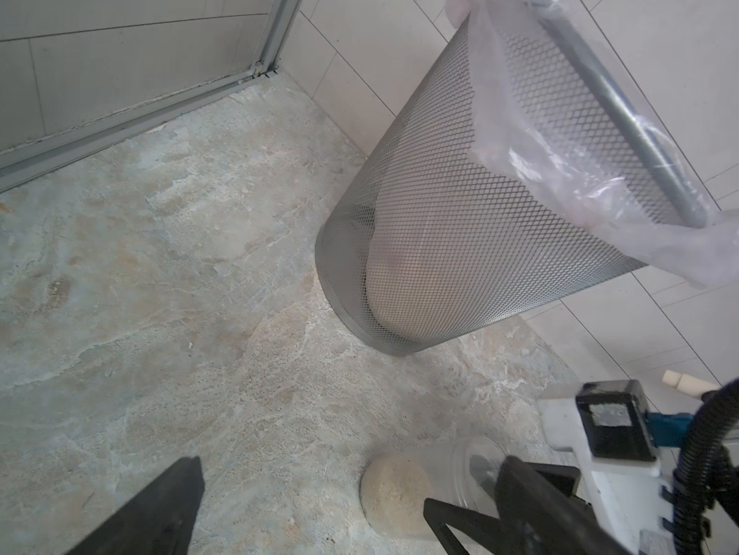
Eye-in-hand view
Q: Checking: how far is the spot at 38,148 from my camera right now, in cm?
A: 25.4
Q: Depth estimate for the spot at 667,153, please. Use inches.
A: 6.9
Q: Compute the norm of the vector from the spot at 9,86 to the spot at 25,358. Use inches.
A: 7.9
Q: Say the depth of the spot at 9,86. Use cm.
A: 22.5
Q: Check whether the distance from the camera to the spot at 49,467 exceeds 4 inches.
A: yes
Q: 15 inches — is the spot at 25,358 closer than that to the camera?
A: yes
